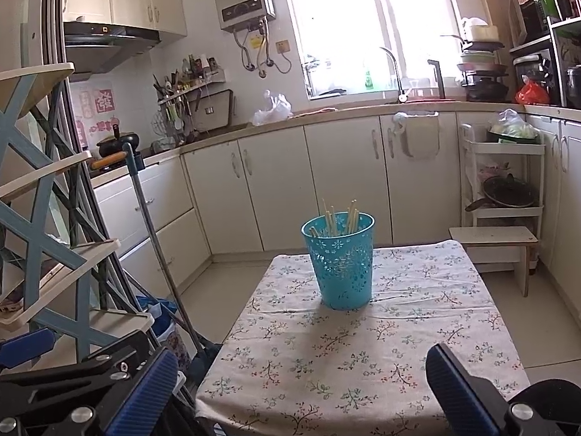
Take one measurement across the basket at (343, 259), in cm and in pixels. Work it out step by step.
True size ≈ 10.8 cm
Edges: (313, 264), (371, 260)
Size in the image = sqrt((371 - 313)^2 + (264 - 260)^2) = 58 px
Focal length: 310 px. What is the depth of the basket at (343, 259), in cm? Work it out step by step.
Depth = focal length * true size / size in the image = 310 * 10.8 / 58 = 57.7 cm
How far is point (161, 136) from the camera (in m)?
1.97
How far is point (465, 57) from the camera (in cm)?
120.7
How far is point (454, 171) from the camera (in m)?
1.31
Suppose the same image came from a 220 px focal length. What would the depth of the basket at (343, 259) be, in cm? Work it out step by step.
Depth = focal length * true size / size in the image = 220 * 10.8 / 58 = 41.0 cm
